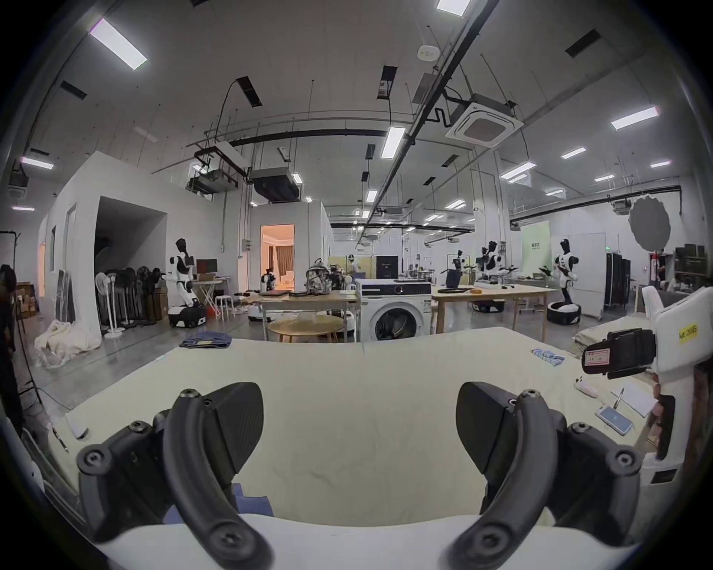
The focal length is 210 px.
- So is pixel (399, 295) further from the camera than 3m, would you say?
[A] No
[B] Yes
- [A] No
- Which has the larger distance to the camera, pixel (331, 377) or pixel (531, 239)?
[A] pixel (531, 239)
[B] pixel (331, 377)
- [A] pixel (531, 239)
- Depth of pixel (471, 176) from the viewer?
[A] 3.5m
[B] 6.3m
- [B] 6.3m
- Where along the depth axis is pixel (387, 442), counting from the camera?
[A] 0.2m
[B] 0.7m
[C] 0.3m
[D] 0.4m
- [D] 0.4m
